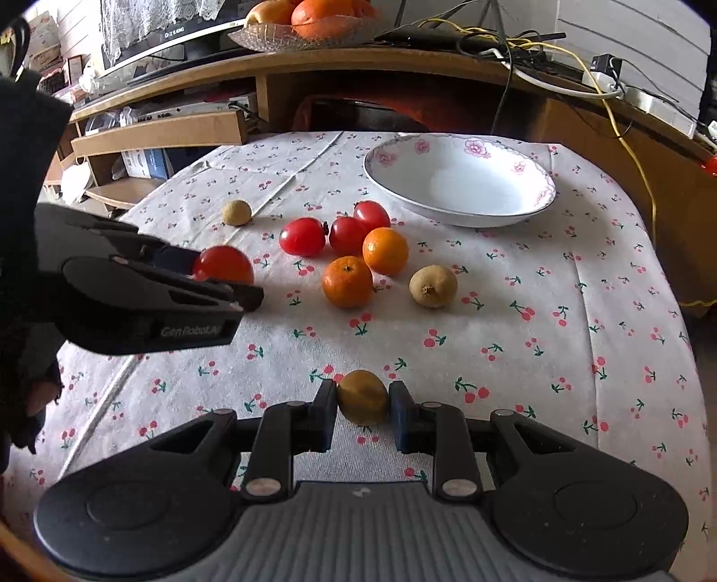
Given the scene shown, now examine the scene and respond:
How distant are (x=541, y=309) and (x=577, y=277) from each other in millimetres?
57

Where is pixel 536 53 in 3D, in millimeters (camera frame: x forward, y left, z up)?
(349, -274, 403)

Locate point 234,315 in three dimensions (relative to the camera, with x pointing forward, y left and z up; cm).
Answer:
(14.6, 5.8, -0.2)

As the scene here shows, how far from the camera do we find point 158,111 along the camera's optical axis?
492mm

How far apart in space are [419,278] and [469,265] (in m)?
0.060

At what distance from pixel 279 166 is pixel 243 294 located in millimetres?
239

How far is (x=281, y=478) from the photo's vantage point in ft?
0.199

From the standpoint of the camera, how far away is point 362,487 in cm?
5.8

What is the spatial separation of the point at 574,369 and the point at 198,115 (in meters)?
0.582

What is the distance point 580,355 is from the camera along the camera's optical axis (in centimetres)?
18.0

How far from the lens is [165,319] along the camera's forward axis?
105 mm

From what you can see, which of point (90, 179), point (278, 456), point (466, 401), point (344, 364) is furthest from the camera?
point (90, 179)

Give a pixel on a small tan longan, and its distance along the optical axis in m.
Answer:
[362, 396], 0.132 m

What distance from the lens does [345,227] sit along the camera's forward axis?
0.241 meters

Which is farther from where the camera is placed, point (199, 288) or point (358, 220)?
point (358, 220)

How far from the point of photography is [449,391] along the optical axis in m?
0.173

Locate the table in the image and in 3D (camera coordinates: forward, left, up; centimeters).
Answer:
(560, 358), at (18.0, -12.5, -3.0)

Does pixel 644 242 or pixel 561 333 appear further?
pixel 644 242

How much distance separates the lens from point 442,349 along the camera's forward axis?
19.2 cm
